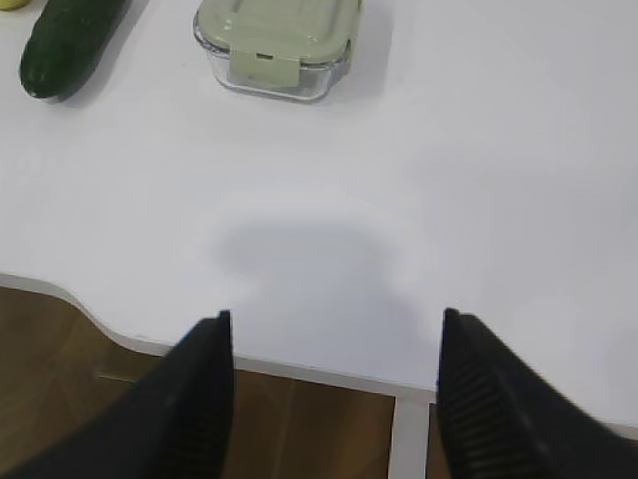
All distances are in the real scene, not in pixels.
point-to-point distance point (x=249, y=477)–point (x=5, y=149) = 0.83 m.
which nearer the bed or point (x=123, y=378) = Not in view.
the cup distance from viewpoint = No cup visible.
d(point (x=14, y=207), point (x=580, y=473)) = 0.37 m.
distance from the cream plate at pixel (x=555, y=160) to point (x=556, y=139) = Not in the image.
